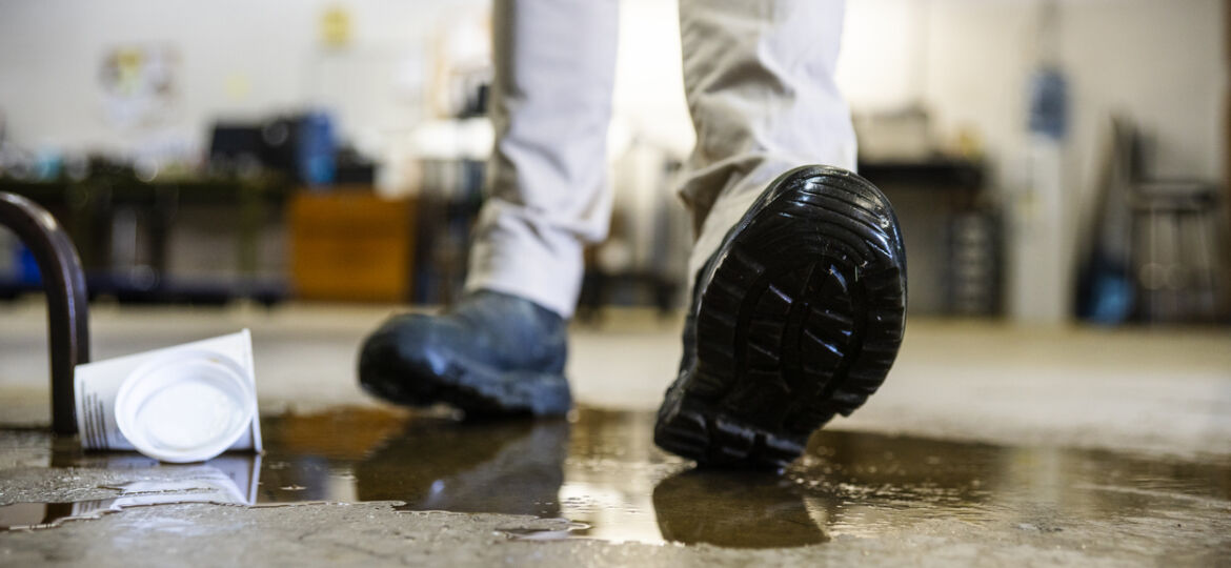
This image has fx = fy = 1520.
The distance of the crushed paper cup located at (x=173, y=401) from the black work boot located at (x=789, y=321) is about 454 millimetres.
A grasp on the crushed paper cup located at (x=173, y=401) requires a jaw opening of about 83 millimetres.
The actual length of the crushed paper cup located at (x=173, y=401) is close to 130 millimetres.
